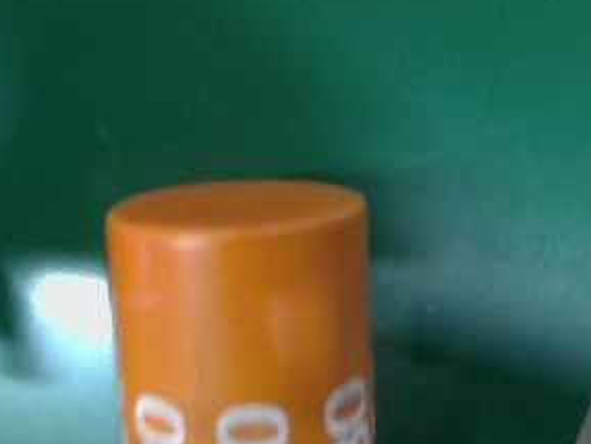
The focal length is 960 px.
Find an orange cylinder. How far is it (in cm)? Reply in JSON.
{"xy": [235, 276], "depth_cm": 15.8}
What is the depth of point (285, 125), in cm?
19.7
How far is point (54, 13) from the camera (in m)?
0.191
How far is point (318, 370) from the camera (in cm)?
16.3
